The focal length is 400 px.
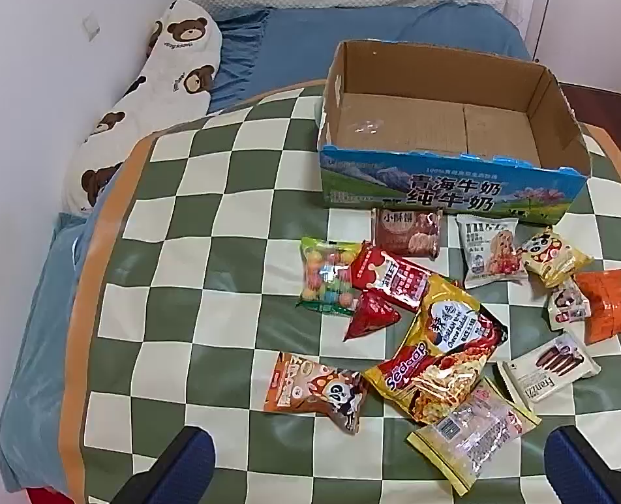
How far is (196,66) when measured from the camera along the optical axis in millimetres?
1375

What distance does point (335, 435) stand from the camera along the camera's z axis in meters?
0.409

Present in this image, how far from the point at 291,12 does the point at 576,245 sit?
165.7 centimetres

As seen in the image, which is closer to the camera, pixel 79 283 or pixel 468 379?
pixel 468 379

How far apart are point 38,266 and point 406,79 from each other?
104.8 cm

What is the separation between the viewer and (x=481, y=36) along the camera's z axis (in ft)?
4.401

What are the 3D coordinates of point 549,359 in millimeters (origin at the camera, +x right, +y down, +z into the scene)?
(288, 125, 409)

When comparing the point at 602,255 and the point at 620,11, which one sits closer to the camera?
the point at 602,255

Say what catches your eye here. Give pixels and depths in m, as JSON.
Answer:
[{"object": "yellow-red Sedaap noodle pack", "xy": [435, 358], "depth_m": 0.422}, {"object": "candy bag", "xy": [327, 283], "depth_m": 0.493}, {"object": "green-and-white checkered table", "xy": [220, 234], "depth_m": 0.543}, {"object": "Franzzi biscuit pack", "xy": [549, 371], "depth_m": 0.399}, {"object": "orange packet", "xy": [608, 306], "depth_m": 0.416}]

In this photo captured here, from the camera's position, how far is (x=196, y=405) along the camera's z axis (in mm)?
445

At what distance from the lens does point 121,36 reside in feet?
4.157

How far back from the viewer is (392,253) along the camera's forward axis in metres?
0.505

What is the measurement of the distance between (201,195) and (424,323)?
361 millimetres

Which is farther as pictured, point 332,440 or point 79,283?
point 79,283

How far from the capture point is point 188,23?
142.6 cm

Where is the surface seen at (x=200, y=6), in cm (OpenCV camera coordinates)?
(-58.5, -121.9, 165.9)

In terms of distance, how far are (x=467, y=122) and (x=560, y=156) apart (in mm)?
169

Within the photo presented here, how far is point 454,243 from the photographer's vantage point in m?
0.497
